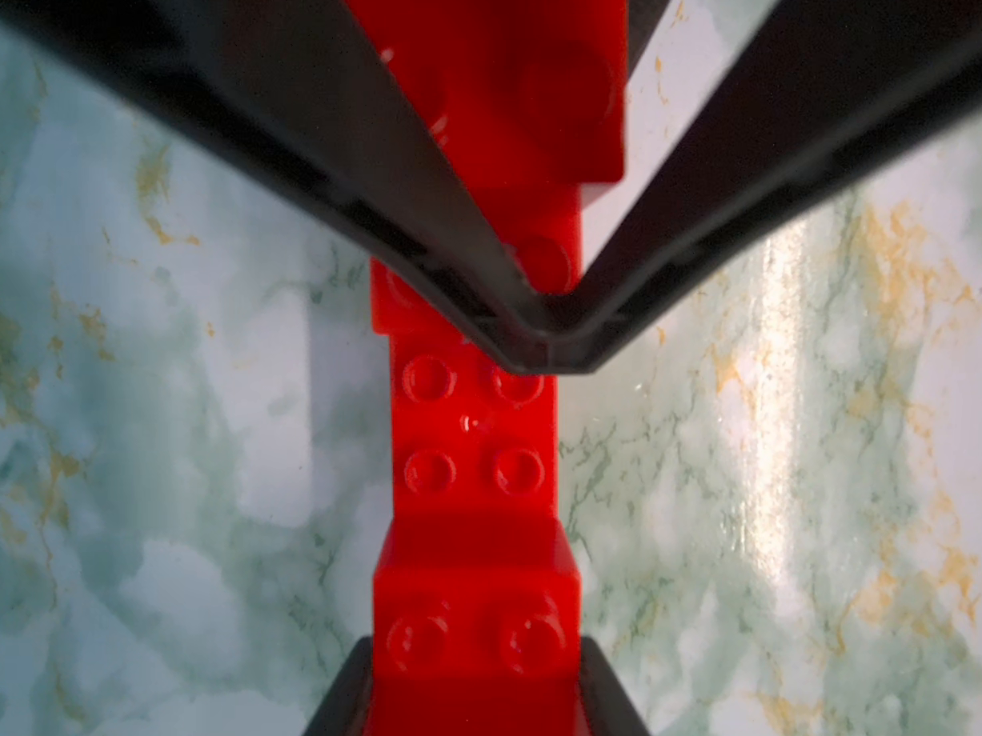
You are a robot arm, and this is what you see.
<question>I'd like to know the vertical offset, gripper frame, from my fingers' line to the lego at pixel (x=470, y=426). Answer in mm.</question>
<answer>38 mm up</answer>
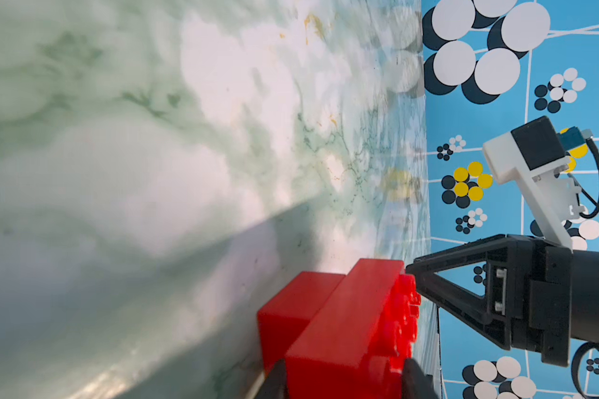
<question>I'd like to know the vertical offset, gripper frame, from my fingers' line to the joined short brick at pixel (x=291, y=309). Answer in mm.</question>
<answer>11 mm up</answer>
